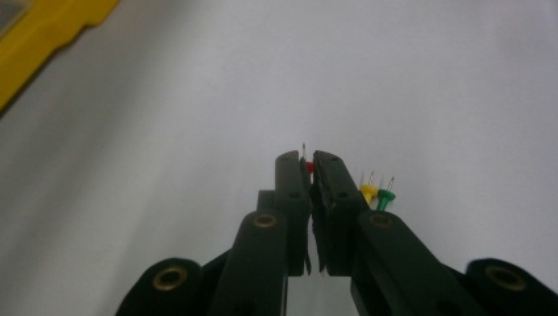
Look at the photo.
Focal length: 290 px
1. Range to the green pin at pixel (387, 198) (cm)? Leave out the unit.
14.3
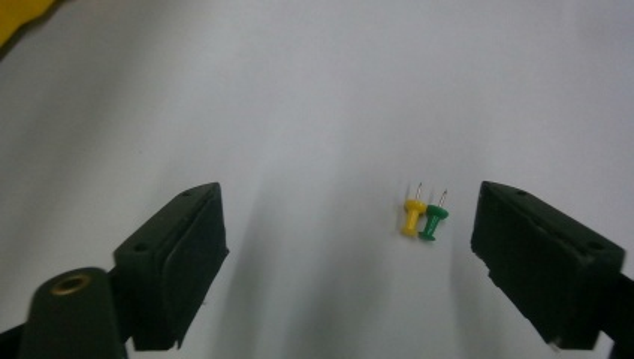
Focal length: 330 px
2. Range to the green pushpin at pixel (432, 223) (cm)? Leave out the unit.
13.1
